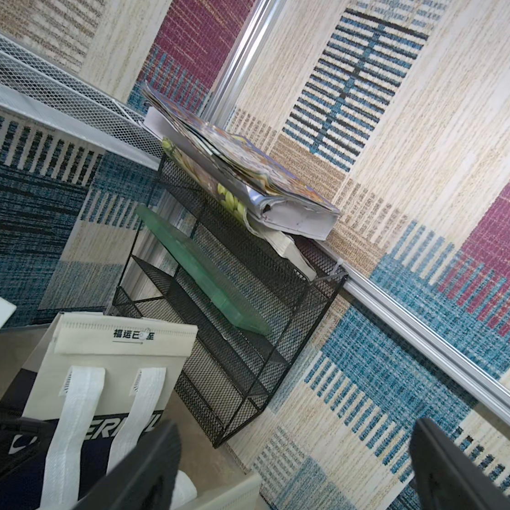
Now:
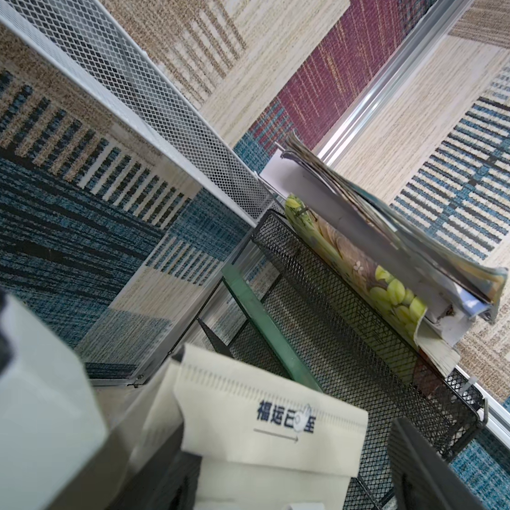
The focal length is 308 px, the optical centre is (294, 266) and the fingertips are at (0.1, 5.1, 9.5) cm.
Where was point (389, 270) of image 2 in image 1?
[224, 185]
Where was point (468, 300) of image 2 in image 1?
[253, 196]
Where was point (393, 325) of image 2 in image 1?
[249, 227]
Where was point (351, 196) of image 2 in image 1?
[184, 133]
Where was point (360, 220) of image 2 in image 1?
[195, 150]
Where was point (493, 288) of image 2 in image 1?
[262, 184]
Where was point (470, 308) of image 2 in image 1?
[254, 200]
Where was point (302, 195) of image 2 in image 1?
[171, 136]
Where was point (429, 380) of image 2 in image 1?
[288, 264]
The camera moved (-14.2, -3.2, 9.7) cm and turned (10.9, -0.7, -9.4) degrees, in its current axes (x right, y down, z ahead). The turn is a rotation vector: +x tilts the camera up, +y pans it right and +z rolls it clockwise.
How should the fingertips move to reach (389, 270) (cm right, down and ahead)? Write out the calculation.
Match in image 1: (224, 185)
Lens distortion: small
Without the rotation = (224, 185) rotated by (-10.9, 0.7, 9.4) degrees = (239, 236)
Disparity in x = 239 − 389 = -150 px
Pixels from centre = 239 − 294 = -55 px
Depth = (focal length × move right − pixels from centre × move ahead) / disparity = (308 × (-14.2) − (-55) × 9.7) / (-150) = (-4373.6 − (-533.5)) / (-150) = -3840.1 / (-150) = 25.6 cm
Right of the camera = (x − centre x) × depth / focal length = (389 − 294) × 25.6 / 308 = 7.9 cm
Down from the camera = (y − centre y) × depth / focal length = (270 − 266) × 25.6 / 308 = 0.3 cm
Offset = (right, down, depth) − fingertips = (7.9, 0.3, 25.6) − (0.1, 5.1, 9.5) = (7.8, -4.8, 16.1) cm
Would the fingertips close on that exact spot? no
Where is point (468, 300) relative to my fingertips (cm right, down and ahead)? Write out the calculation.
Match in image 1: (253, 196)
Lens distortion: small
Without the rotation = (253, 196) rotated by (-10.9, 0.7, 9.4) degrees = (265, 250)
Disparity in x = 265 − 468 = -203 px
Pixels from centre = 265 − 294 = -29 px
Depth = (focal length × move right − pixels from centre × move ahead) / disparity = (308 × (-14.2) − (-29) × 9.7) / (-203) = (-4373.6 − (-281.3)) / (-203) = -4092.3 / (-203) = 20.2 cm
Right of the camera = (x − centre x) × depth / focal length = (468 − 294) × 20.2 / 308 = 11.4 cm
Down from the camera = (y − centre y) × depth / focal length = (300 − 266) × 20.2 / 308 = 2.2 cm
Offset = (right, down, depth) − fingertips = (11.4, 2.2, 20.2) − (0.1, 5.1, 9.5) = (11.3, -2.9, 10.7) cm
Would the fingertips close on that exact spot? no
